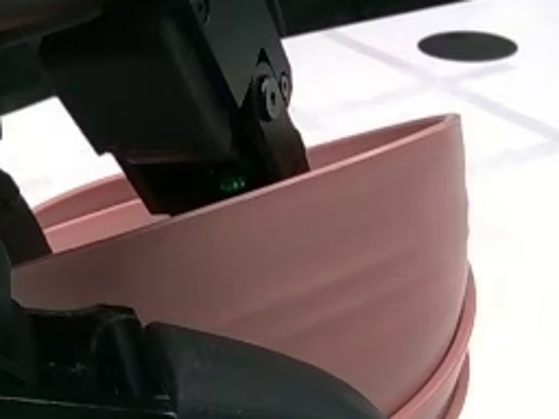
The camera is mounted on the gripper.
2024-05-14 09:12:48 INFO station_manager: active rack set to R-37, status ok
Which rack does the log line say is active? R-37
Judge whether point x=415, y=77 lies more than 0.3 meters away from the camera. yes
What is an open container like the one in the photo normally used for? It is normally used for holding things.
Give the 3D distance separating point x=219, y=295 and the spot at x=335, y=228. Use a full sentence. distance from point x=219, y=295 to the spot at x=335, y=228 is roughly 0.022 meters
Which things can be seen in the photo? Black gripper parts, a pink bowl-like container, and a white surface with a dark round spot are in view.
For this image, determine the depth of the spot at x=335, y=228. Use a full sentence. From the lens, the spot at x=335, y=228 is about 0.139 meters away.
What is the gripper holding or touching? A pink bowl-like container
